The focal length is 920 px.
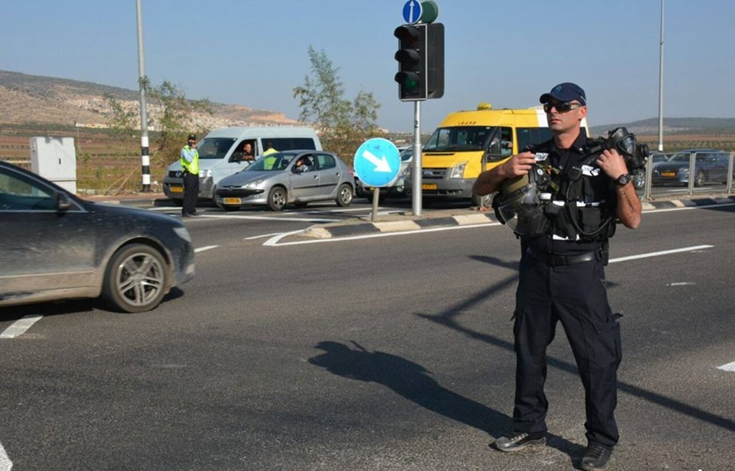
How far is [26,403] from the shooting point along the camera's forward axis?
215 inches

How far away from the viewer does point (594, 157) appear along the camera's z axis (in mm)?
4273

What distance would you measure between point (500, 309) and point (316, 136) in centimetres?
1717

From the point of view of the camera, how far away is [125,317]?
820 centimetres

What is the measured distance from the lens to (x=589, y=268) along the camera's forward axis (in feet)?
14.4

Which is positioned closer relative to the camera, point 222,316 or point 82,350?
point 82,350

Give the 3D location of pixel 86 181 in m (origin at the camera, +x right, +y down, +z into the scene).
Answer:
(-9.13, -1.74, 29.92)

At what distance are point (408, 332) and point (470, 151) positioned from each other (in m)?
13.9

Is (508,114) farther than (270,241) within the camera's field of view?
Yes

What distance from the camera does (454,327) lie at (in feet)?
25.8

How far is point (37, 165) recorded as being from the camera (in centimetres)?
2228

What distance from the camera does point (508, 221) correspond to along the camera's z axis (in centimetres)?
442

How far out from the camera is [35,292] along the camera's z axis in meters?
7.79

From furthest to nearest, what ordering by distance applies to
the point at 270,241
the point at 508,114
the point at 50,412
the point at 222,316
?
1. the point at 508,114
2. the point at 270,241
3. the point at 222,316
4. the point at 50,412

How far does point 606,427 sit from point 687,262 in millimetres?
8014

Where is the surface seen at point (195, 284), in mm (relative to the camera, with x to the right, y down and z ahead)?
(-1868, 534, 9969)

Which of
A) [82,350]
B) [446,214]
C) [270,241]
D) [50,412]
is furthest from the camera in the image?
[446,214]

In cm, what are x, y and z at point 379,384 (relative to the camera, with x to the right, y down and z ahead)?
(8, 97, 600)

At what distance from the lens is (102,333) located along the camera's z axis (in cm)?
750

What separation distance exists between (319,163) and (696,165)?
14049 mm

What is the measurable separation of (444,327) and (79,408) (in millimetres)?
3413

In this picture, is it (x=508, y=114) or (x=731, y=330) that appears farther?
(x=508, y=114)

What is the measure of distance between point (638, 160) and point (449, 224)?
12699 millimetres
